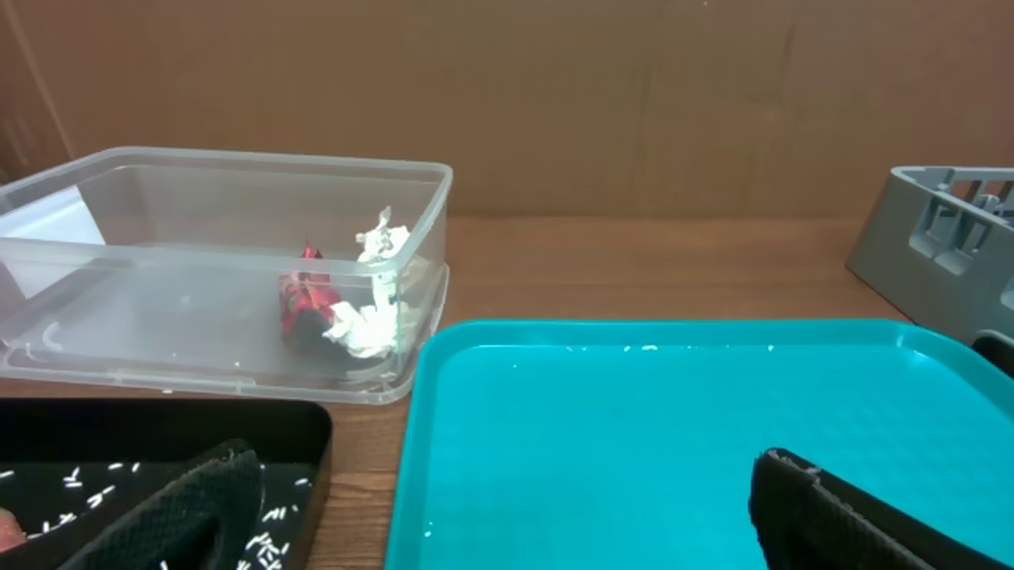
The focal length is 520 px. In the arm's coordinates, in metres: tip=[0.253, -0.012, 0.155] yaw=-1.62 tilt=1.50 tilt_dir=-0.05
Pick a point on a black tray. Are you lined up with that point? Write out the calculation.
Black tray: pixel (65, 436)
Where the gripper would land if lowered straight down: below the picture
Offset right in the picture ≈ -0.240 m
Offset up in the picture ≈ 0.136 m
Picture right, in the arm's axes = (cos(yaw), sin(yaw)) = (cos(-1.62), sin(-1.62)) = (-0.049, -0.999)
Picture up, in the arm's axes = (-sin(yaw), cos(yaw)) = (0.999, -0.049)
Move = offset right · picture right + offset up · picture up = -0.240 · (-0.049, -0.999) + 0.136 · (0.999, -0.049) = (0.148, 0.233) m
Target = tip + move = (0.253, -0.012) + (0.148, 0.233) = (0.401, 0.221) m
Distance to move = √(0.148² + 0.233²) = 0.276 m
Lined up (within 0.02 m)? 0.276 ≥ 0.02, so no
